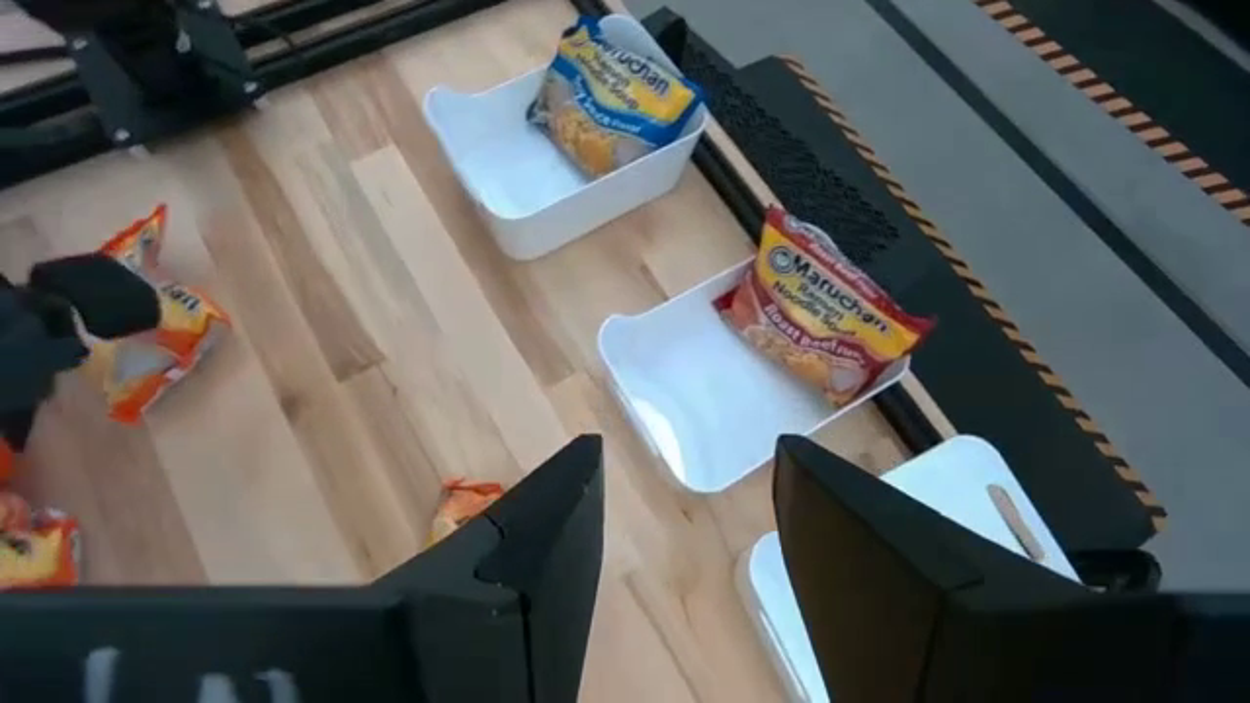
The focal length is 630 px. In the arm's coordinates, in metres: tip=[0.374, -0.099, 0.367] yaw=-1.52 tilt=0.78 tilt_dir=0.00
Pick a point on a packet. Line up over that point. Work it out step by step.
Packet: at (809, 309)
Going straight down, the gripper lands at: (617, 595)
Error right in the image ≈ 0.132 m
Error up in the image ≈ 0.190 m
Image right, in the arm's axes = (cos(yaw), sin(yaw)) = (cos(-1.52), sin(-1.52)) = (0.051, -0.999)
Image up, in the arm's axes = (-sin(yaw), cos(yaw)) = (0.999, 0.051)
Move = error right * image right + error up * image up = 0.132 * (0.051, -0.999) + 0.190 * (0.999, 0.051) = (0.197, -0.122) m
Target = tip + move = (0.374, -0.099) + (0.197, -0.122) = (0.571, -0.221) m
Distance to move = sqrt(0.197^2 + (-0.122)^2) = 0.232 m
Lined up to begin with (within 0.02 m)? 0.232 >= 0.02, so no
